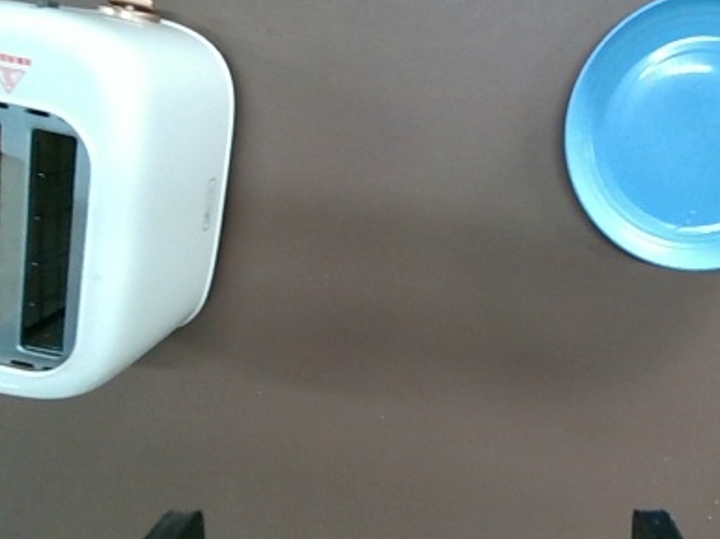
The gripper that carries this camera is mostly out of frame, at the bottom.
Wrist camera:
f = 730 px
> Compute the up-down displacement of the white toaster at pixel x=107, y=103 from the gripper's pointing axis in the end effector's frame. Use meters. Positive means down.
-0.121
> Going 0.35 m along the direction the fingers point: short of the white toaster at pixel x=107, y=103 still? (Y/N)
N
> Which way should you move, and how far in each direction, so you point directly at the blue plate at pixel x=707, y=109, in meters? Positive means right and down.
[+0.185, -0.134]
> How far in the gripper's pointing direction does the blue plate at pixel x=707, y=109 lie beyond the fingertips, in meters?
0.374
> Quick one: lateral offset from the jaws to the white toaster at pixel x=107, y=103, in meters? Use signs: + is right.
-0.180
